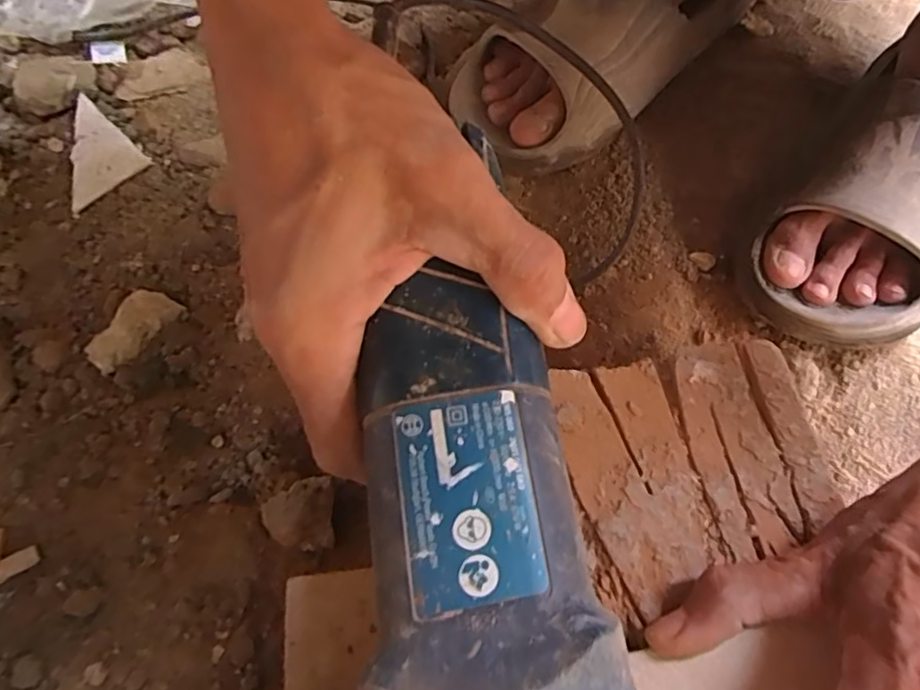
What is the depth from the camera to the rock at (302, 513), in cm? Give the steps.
Edges: (305, 478), (304, 551)
True span parallel to the image plane: about 3.8 cm
Span in pixels = sqrt((305 - 304)^2 + (551 - 478)^2) = 73 px
Focal length: about 580 px
Depth = focal length * true span / span in pixels = 580 * 3.8 / 73 = 30.2 cm
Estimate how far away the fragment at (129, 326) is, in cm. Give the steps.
Edges: (92, 364), (165, 294)
True span parallel to the image plane: about 6.0 cm
Span in pixels = sqrt((165 - 92)^2 + (364 - 294)^2) = 101 px
Depth = focal length * true span / span in pixels = 580 * 6.0 / 101 = 34.5 cm
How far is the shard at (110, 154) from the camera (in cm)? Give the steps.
Edges: (80, 93), (80, 213)
True span parallel to the image plane: about 8.2 cm
Span in pixels = 213 - 93 = 120 px
Depth = focal length * true span / span in pixels = 580 * 8.2 / 120 = 39.6 cm
